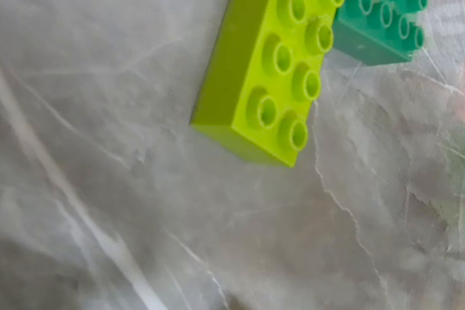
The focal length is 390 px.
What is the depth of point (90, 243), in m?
0.10
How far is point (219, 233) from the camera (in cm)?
13.4
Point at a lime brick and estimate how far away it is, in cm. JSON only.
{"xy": [262, 87], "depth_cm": 11.5}
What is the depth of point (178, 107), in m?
0.12
